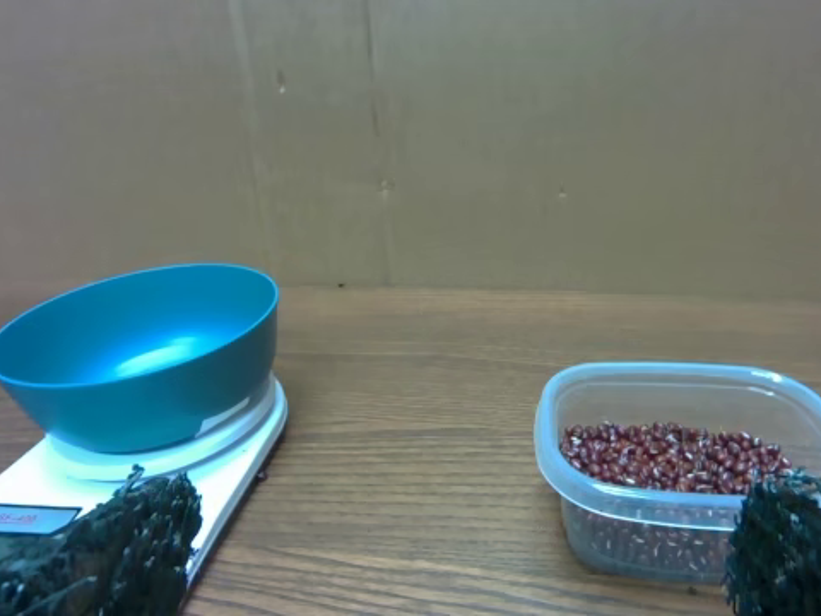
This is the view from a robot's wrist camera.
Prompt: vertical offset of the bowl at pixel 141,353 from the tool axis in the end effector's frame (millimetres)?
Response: down by 137 millimetres

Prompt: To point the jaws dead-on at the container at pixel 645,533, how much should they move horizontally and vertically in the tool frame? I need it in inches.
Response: right by 3.1 inches / down by 5.1 inches

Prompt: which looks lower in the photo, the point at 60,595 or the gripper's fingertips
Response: the point at 60,595

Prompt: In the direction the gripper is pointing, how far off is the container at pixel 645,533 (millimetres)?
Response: roughly 117 millimetres

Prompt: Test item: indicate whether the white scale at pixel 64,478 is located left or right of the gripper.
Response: left

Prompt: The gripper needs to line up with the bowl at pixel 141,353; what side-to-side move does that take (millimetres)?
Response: left by 255 millimetres

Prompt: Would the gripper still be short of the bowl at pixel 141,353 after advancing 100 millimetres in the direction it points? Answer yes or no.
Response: yes

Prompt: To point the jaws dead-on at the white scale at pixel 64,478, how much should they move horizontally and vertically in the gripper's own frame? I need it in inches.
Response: left by 9.8 inches / down by 6.4 inches

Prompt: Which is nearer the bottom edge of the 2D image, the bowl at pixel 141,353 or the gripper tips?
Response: the gripper tips

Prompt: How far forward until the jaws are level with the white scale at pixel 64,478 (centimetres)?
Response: roughly 18.7 centimetres

